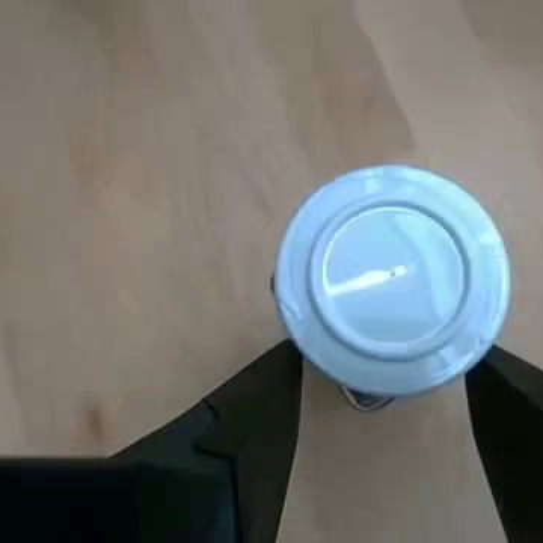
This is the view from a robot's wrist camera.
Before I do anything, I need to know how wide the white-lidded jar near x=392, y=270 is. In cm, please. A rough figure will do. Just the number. 4
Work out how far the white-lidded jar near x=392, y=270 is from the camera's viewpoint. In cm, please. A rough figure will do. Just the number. 9
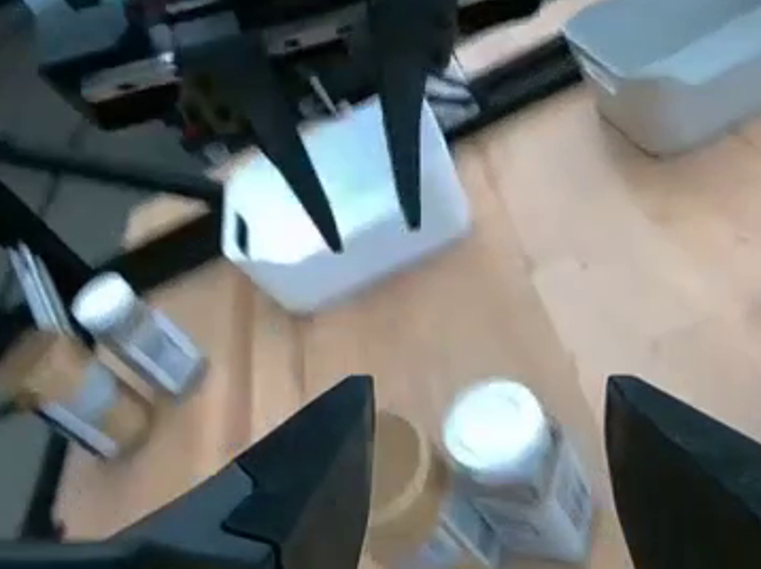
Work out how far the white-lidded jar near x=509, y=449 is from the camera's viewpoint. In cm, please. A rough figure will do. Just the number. 29
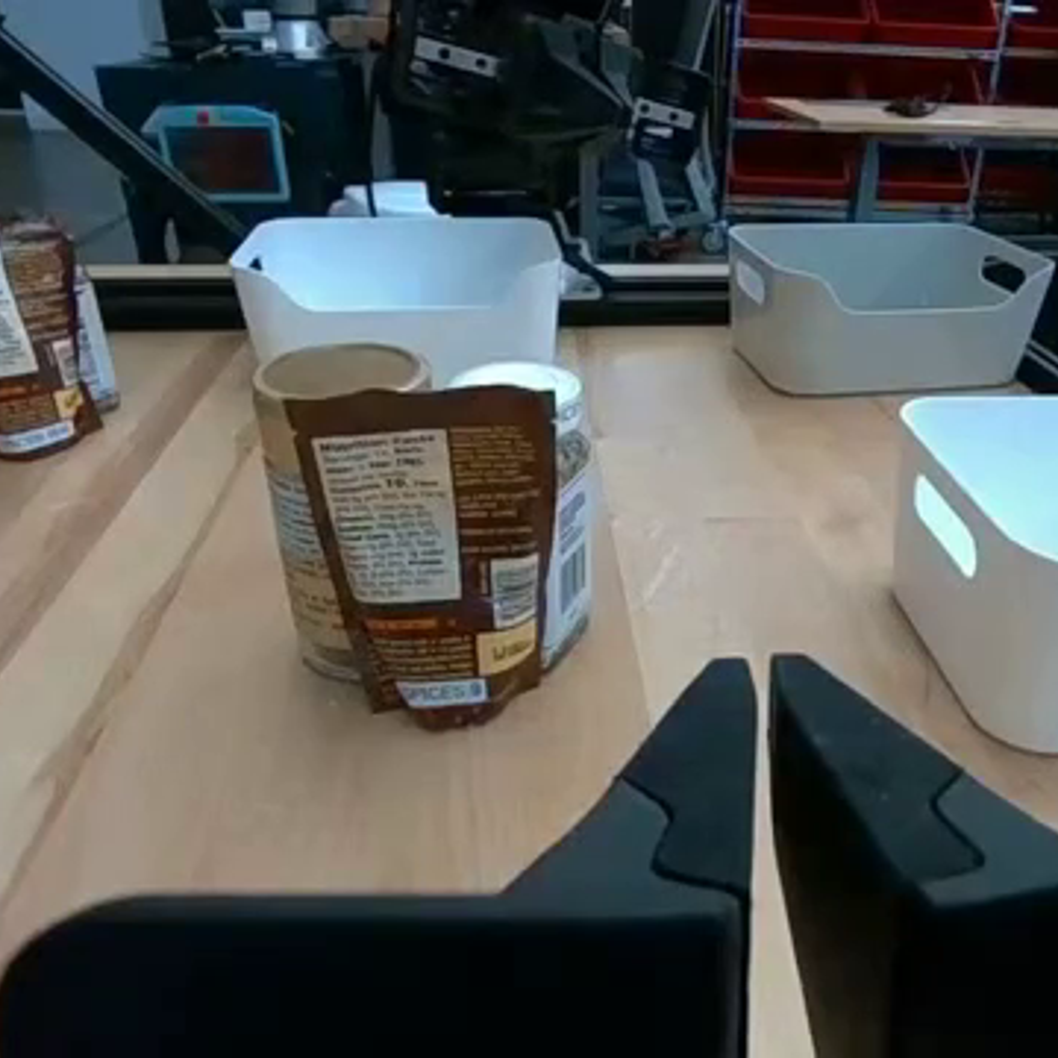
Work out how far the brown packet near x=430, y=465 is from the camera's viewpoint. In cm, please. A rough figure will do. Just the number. 29
